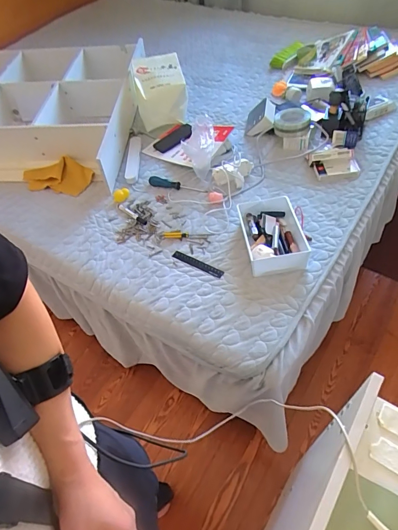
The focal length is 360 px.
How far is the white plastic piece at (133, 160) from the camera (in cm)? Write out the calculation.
Endpoints: (137, 135), (130, 184)
Actual span ≈ 17.4 cm
Apparent span = √((137 - 130)² + (184 - 135)²) = 49 px
Depth = focal length · actual span / apparent span = 360 · 17.4 / 49 = 127.8 cm
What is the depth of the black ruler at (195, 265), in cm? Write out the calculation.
Endpoints: (173, 253), (222, 276)
Actual span ≈ 14.4 cm
Apparent span = √((222 - 173)² + (276 - 253)²) = 54 px
Depth = focal length · actual span / apparent span = 360 · 14.4 / 54 = 96.0 cm
